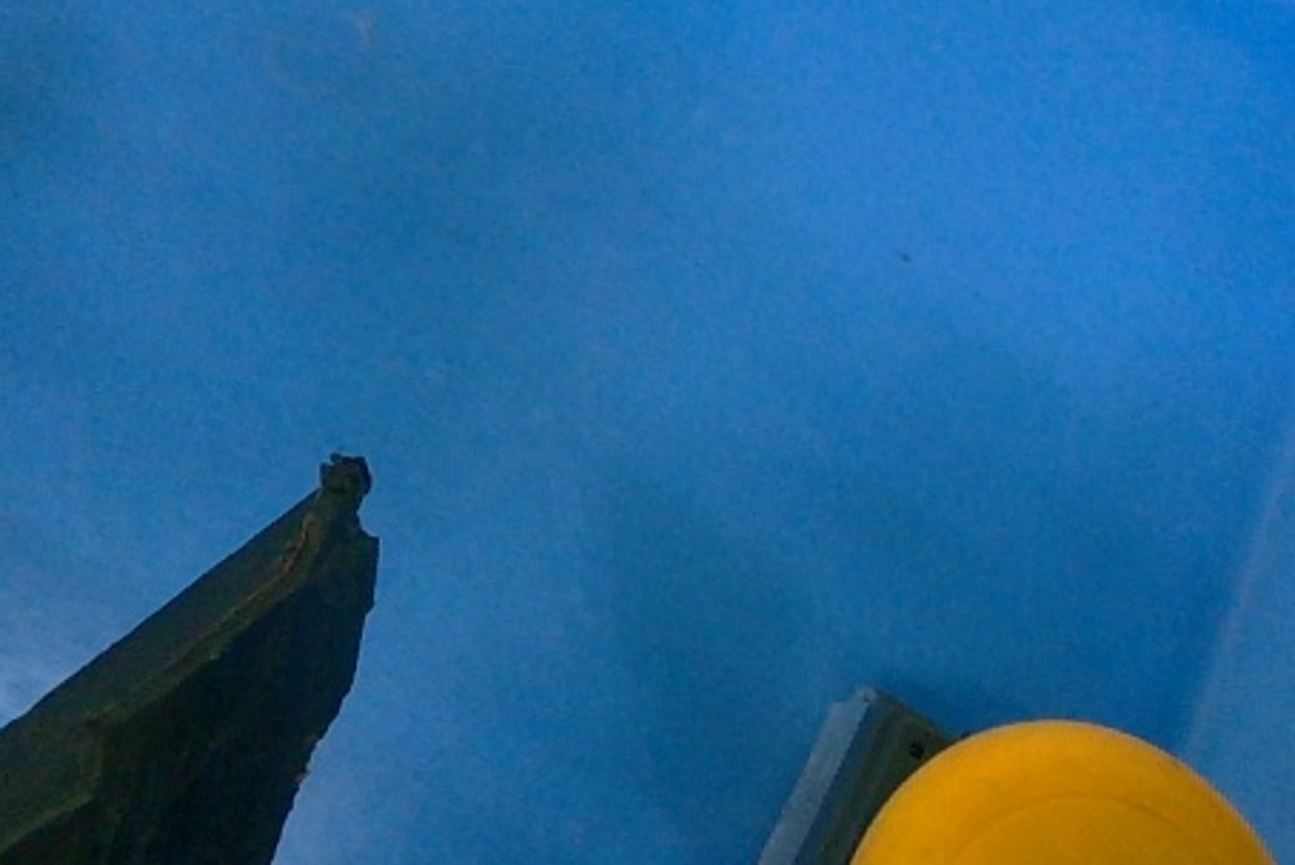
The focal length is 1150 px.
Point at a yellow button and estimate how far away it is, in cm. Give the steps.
Location: (1056, 846)
Edge pixels: (871, 823), (1247, 823)
Size in the image = 1247 - 871 = 376 px
Actual size ≈ 3.1 cm
Distance from the camera = focal length · actual size / size in the image = 1150 · 3.1 / 376 = 9.5 cm
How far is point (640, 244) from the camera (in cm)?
18.5
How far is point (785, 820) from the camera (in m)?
0.154
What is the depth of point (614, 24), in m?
0.201
